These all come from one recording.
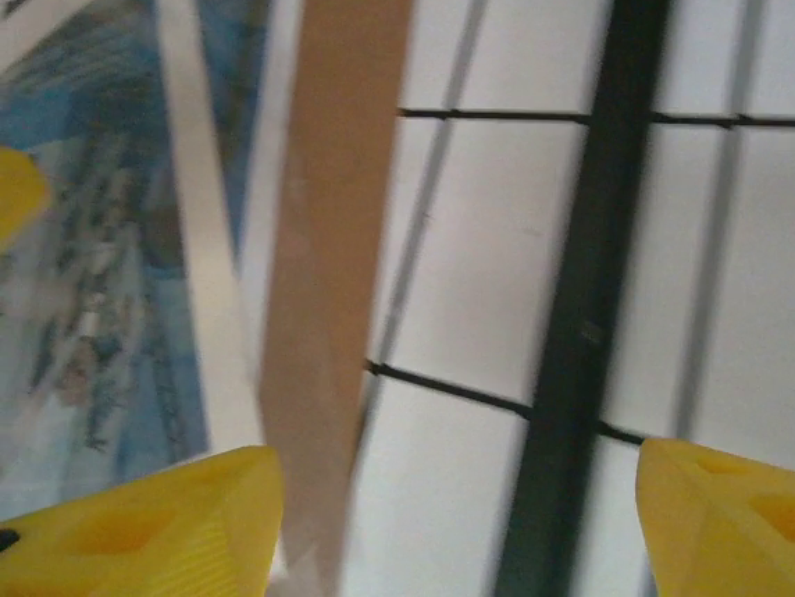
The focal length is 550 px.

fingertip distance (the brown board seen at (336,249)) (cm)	14
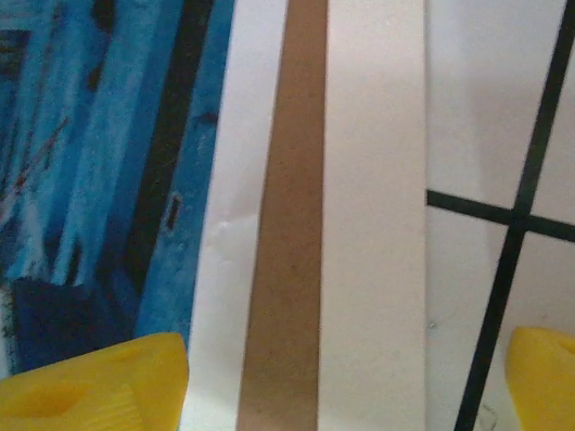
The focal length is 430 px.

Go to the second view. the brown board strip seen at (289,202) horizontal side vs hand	left
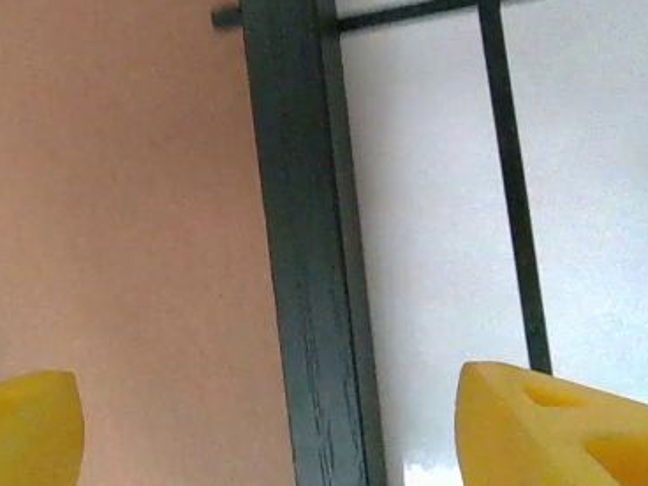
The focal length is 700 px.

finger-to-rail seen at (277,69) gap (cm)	7
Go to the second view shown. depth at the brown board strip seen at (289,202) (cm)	11
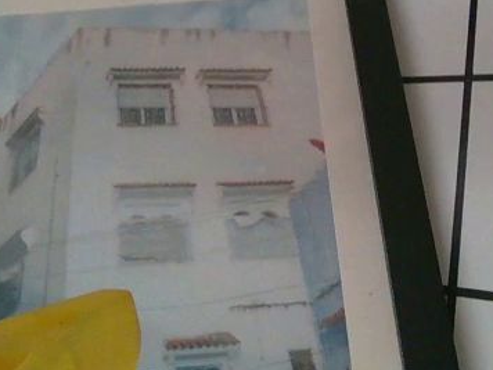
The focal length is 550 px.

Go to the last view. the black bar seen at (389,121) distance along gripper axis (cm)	17
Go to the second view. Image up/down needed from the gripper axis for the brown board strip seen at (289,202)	up
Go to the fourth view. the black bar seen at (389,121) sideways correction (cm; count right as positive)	+4
